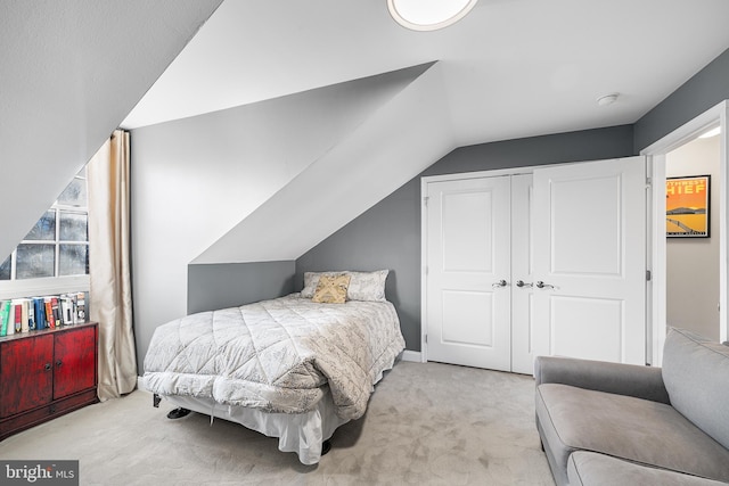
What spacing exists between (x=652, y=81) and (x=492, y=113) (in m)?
0.98

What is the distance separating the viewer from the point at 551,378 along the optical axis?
5.98 ft

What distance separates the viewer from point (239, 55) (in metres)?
1.69

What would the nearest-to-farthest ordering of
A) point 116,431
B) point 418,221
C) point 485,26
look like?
point 485,26 → point 116,431 → point 418,221

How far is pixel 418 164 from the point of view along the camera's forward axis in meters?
3.25

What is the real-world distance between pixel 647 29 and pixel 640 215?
59.0 inches

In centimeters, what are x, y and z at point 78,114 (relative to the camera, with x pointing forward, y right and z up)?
(116, -104, 47)

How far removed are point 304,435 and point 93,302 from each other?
2129 mm

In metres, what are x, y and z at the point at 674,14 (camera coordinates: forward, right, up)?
(1.46, 1.43, 1.05)

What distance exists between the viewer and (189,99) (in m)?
2.23

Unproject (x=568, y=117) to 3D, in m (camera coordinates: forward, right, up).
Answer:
(2.67, 1.72, 1.05)

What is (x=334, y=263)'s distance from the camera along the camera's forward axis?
384 cm

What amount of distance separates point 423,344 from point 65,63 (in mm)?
3343

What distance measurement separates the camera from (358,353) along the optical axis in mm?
2242

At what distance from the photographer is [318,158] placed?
2.18m

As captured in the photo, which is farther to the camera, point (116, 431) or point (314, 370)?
point (116, 431)

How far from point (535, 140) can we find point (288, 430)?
10.5 feet

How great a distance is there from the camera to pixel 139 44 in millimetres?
1038

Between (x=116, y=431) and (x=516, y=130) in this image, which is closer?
(x=116, y=431)

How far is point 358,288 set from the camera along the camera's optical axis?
345 cm

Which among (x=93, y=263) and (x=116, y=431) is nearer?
(x=116, y=431)

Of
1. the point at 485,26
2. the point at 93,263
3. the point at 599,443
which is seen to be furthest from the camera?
the point at 93,263

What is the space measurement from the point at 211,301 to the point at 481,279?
2.57 meters
